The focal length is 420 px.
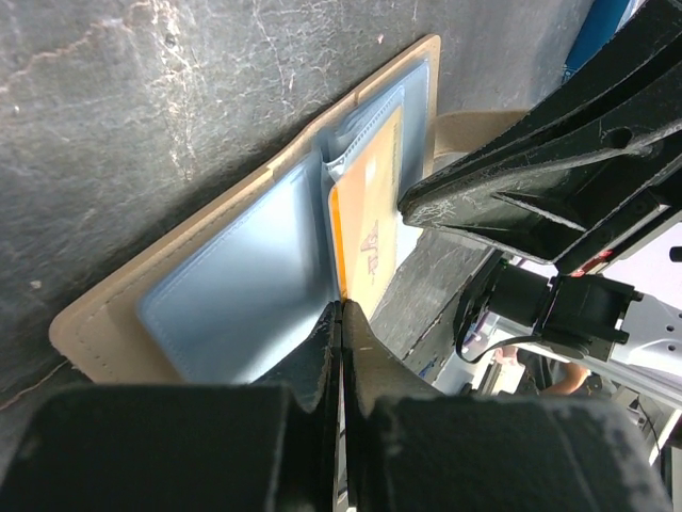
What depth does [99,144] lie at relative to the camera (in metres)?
0.07

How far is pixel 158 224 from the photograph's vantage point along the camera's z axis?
0.09 meters

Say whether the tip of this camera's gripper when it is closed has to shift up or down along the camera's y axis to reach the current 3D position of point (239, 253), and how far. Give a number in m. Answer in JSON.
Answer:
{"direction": "up", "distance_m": 0.021}

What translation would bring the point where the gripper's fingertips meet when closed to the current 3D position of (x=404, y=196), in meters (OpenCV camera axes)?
(0.025, -0.044, 0.022)

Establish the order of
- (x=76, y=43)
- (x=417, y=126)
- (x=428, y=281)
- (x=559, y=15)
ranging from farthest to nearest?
(x=559, y=15)
(x=428, y=281)
(x=417, y=126)
(x=76, y=43)

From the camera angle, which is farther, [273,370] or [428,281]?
[428,281]

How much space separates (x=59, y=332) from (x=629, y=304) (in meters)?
0.48

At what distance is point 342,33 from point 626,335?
0.41 metres

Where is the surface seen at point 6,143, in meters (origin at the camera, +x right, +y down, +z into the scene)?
(-0.051, -0.017, 0.062)

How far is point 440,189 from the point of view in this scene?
0.16 m

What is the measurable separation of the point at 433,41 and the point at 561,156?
6.5 centimetres

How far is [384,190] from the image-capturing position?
152mm

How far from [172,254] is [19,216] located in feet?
0.09

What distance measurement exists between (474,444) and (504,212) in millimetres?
164

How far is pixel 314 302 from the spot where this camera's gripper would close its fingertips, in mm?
12

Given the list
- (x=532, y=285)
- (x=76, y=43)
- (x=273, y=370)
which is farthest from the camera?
(x=532, y=285)

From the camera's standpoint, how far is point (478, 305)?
0.45 meters

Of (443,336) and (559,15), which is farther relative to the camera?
(443,336)

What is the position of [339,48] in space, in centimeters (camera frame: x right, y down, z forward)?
(-0.2, -5.9, 11.8)

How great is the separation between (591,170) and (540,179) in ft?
0.08

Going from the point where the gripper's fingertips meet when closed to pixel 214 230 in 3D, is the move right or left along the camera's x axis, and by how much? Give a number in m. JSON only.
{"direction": "left", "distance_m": 0.028}

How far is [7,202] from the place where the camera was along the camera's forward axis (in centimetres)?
6.5

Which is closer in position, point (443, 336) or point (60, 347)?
point (60, 347)

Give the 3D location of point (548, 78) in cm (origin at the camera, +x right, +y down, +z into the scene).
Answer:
(19.0, -16.9, 39.1)

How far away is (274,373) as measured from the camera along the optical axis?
0.09 meters

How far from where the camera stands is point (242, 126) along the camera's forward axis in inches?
3.89

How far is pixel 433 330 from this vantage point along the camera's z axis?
1.211ft
